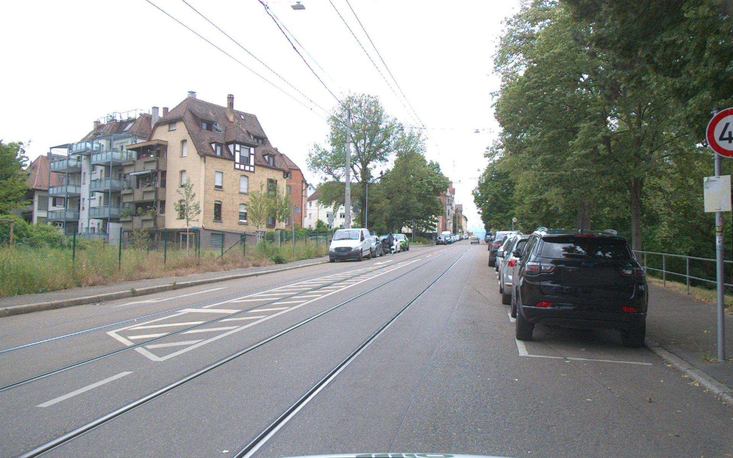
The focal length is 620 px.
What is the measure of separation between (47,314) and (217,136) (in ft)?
184

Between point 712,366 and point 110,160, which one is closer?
point 712,366

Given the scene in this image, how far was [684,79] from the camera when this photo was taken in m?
11.4

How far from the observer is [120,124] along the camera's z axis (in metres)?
76.4

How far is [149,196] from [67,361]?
61104 millimetres

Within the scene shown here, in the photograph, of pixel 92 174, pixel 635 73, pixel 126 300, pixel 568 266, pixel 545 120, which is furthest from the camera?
pixel 92 174

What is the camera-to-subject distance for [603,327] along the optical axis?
338 inches

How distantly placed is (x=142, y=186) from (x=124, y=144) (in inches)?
302

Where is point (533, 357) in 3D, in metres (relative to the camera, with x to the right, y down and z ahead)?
(2.02, 1.58, 7.76)

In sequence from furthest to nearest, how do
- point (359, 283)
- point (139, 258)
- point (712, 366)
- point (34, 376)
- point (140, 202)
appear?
1. point (140, 202)
2. point (139, 258)
3. point (359, 283)
4. point (712, 366)
5. point (34, 376)

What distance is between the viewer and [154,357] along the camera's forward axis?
7552mm

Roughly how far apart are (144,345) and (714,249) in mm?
41024

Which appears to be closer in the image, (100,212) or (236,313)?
(236,313)

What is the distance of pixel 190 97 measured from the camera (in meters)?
67.9

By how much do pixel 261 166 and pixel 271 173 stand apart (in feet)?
5.18

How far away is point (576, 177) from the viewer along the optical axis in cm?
2307

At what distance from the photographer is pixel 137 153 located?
234 ft

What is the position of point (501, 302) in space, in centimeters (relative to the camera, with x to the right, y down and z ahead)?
(301, 171, 1440)

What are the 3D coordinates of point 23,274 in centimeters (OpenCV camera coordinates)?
(-836, 112, 1475)

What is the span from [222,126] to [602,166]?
5264 cm

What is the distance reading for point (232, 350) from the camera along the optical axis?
805cm

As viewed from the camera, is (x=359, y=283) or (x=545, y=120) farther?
(x=545, y=120)

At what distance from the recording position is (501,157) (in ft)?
107
